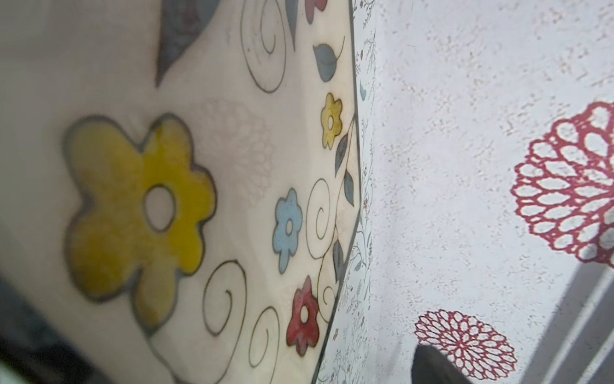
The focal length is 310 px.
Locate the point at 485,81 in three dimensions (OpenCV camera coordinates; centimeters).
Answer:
(20.5, -12.0, 36.4)

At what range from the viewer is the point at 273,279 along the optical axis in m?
0.180

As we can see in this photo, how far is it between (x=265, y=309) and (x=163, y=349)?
6.5cm

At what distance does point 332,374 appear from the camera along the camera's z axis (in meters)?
0.454

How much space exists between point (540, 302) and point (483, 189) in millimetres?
195

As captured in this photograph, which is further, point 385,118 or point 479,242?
point 479,242

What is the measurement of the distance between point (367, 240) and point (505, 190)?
0.196 meters

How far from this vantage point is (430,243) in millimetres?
521

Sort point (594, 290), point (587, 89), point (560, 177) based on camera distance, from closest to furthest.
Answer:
point (587, 89) → point (560, 177) → point (594, 290)

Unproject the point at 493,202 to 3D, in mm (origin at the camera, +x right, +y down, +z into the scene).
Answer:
(255, 13, 435)

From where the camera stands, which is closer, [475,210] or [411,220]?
[475,210]

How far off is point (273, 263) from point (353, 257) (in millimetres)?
279

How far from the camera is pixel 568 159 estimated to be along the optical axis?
1.205 ft

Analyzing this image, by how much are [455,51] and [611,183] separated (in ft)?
0.725

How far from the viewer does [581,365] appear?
1.631ft

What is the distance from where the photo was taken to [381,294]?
2.119 feet

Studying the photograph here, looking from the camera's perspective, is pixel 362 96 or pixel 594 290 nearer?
pixel 362 96

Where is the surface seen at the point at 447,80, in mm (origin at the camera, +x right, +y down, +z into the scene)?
(170, -127, 382)

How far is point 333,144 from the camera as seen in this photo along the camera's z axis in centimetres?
22.6

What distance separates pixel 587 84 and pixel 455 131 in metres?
0.129

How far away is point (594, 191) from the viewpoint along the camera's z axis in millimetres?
371

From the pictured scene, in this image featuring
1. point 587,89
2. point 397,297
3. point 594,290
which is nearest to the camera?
point 587,89

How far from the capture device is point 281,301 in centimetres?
19.1
